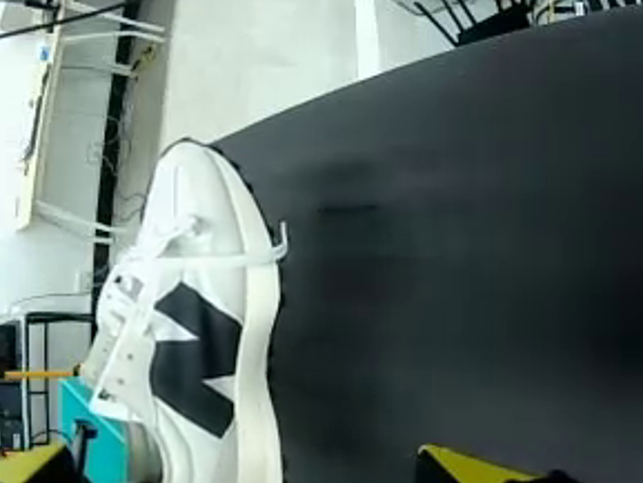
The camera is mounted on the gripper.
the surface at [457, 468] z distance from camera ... 8.8 centimetres
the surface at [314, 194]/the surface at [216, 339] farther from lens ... The surface at [314, 194]
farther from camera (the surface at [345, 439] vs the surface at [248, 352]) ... The surface at [345, 439]
